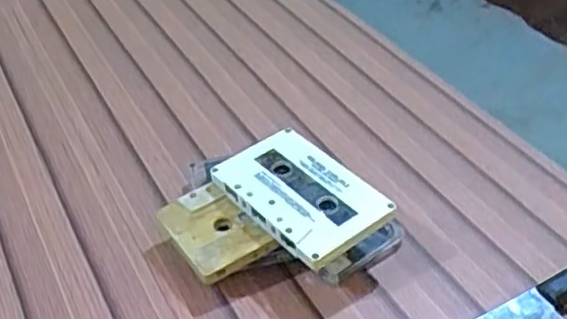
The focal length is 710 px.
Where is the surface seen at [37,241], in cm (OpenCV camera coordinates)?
(-15.2, 5.1, 43.9)

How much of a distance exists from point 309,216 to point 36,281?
0.163 meters

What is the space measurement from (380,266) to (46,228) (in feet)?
0.696

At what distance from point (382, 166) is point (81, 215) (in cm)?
21.7

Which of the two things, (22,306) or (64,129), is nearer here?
(22,306)

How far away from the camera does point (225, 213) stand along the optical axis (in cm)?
42.6

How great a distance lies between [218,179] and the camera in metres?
0.441

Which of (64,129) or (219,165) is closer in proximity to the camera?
(219,165)

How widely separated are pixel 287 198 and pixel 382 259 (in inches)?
2.77

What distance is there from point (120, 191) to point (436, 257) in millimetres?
215

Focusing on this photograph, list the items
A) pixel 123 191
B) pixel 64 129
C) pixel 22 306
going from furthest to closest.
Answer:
pixel 64 129, pixel 123 191, pixel 22 306

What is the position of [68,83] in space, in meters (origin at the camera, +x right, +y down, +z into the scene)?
(-0.183, -0.064, 0.615)

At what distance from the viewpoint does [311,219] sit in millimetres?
404

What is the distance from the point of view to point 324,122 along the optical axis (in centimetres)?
59.8

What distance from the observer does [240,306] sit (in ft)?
1.308

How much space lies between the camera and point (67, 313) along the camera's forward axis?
1.292ft

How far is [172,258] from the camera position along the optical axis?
42.6 centimetres

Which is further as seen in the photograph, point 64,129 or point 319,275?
point 64,129

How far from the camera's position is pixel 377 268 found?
0.426 m

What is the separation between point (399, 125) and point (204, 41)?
23.5cm

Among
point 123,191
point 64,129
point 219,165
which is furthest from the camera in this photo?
point 64,129

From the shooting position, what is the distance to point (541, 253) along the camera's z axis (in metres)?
0.452

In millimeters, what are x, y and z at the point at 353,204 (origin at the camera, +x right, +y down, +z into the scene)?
(41, 27, 415)
